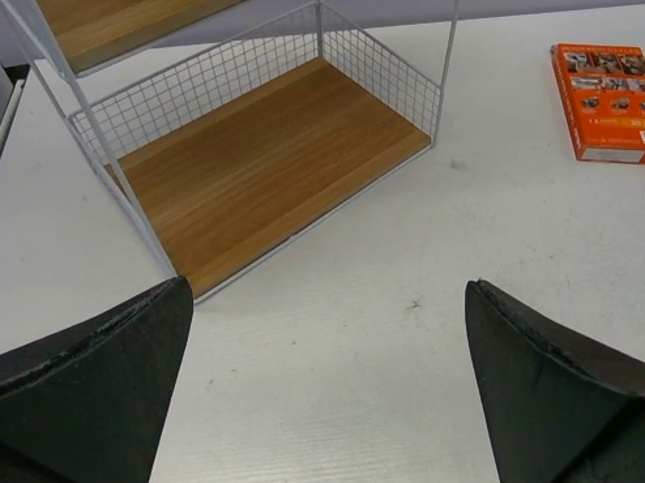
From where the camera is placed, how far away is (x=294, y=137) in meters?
0.54

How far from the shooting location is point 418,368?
0.41 meters

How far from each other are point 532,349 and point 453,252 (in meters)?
0.38

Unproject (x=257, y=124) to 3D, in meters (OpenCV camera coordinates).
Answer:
(-0.069, -0.126, 0.553)

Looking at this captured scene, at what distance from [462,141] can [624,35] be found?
0.30 m

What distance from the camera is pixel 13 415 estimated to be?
0.239ft

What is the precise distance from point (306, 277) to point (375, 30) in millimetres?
374

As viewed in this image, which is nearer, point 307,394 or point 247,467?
point 247,467

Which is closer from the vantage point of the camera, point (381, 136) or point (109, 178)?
point (109, 178)

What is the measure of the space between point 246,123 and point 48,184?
21.1 cm

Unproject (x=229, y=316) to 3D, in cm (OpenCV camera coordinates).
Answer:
(-7.9, 6.3, 44.2)

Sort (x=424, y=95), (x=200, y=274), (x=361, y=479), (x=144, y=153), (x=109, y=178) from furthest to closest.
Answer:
1. (x=424, y=95)
2. (x=144, y=153)
3. (x=109, y=178)
4. (x=200, y=274)
5. (x=361, y=479)

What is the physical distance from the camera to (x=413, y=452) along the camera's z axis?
373 millimetres

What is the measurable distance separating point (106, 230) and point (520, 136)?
17.19 inches

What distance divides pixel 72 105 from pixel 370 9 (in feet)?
1.25

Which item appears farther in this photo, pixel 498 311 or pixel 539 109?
pixel 539 109

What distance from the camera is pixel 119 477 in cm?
10.6

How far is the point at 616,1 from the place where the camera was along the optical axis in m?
0.67

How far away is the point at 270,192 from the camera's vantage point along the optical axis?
49.9cm

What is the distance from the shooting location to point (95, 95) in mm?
612

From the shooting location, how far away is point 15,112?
0.61m

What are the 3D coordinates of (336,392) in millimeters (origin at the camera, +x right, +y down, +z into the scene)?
(11, 117, 401)

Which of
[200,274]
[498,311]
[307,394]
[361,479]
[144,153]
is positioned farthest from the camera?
[144,153]
